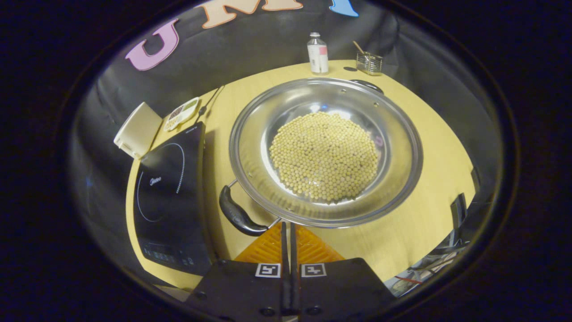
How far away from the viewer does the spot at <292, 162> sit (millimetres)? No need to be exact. 217
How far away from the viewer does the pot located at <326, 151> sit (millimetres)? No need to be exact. 217
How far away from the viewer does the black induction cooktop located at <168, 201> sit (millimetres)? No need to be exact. 170
